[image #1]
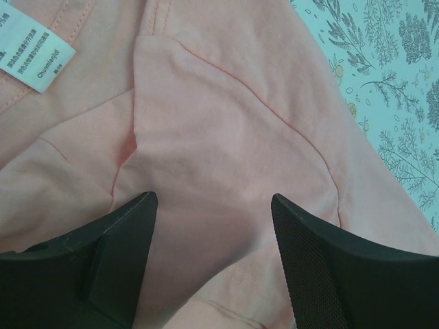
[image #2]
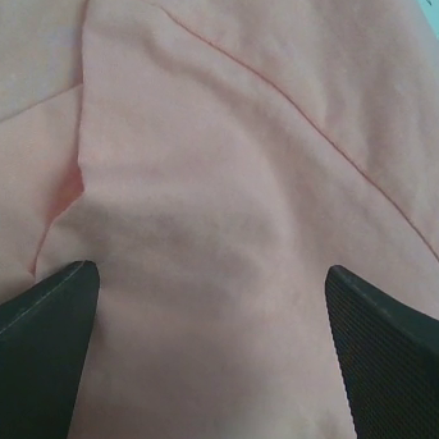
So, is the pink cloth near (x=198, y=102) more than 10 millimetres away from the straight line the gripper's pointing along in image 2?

Yes

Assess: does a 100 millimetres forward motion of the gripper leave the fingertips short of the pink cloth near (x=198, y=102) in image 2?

No

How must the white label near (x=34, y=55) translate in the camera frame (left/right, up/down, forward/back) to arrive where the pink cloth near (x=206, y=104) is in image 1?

Right: 73 millimetres / down: 12 millimetres / forward: 43 millimetres

